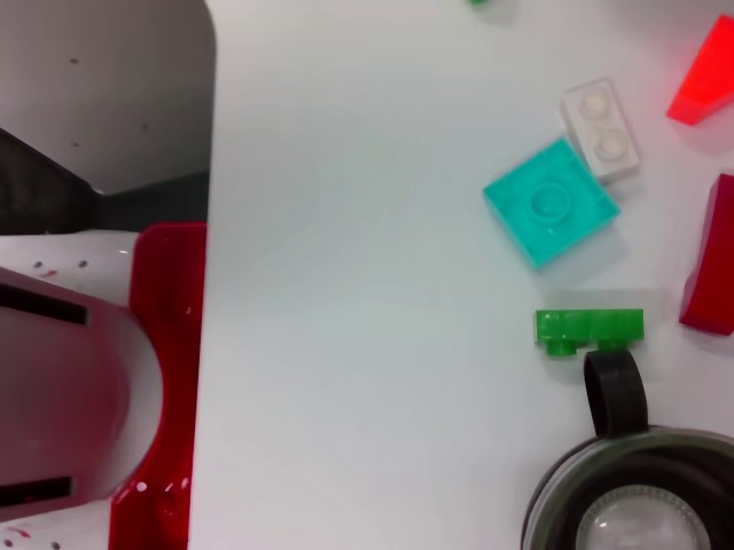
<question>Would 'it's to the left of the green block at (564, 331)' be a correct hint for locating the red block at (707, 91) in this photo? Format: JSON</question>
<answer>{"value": "no"}</answer>
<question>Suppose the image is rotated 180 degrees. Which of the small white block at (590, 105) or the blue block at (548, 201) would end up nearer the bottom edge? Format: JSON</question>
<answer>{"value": "the small white block"}</answer>
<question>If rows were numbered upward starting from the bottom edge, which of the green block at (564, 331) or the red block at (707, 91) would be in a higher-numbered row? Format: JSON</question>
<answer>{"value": "the red block"}</answer>
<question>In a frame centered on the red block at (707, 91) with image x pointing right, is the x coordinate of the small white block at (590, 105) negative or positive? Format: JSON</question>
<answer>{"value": "negative"}</answer>
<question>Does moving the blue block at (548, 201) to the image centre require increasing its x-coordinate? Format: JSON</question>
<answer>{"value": "no"}</answer>
